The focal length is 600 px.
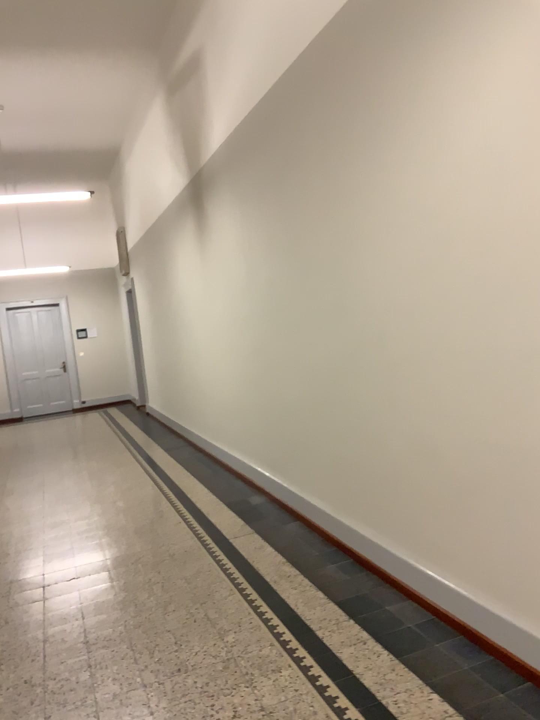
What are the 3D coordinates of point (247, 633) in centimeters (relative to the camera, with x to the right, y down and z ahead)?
(-10, 133, 286)

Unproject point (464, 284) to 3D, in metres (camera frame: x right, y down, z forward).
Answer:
(0.79, -0.28, 2.43)

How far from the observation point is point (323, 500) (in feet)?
13.1

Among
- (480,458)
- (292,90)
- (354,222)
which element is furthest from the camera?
(292,90)

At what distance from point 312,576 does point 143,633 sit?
962mm

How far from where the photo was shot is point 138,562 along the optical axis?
3.87 m

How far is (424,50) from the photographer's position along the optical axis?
98.3 inches

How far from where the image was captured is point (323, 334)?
12.2ft

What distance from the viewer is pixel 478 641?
256 centimetres

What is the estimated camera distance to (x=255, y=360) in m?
4.97

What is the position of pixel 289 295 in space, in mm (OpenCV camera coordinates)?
(145, -392, 4152)

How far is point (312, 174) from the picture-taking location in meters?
3.59

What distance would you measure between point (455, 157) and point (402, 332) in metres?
0.85

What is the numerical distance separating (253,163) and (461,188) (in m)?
2.42

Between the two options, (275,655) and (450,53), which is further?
(275,655)

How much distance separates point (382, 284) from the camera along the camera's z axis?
300cm

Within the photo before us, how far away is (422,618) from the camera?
2.79m

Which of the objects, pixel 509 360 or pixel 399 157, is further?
pixel 399 157

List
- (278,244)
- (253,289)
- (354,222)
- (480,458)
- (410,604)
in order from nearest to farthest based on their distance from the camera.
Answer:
(480,458) < (410,604) < (354,222) < (278,244) < (253,289)

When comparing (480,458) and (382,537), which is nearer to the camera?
(480,458)

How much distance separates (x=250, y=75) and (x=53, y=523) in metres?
3.76

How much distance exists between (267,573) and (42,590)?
136 cm

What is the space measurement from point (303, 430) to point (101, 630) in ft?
5.94
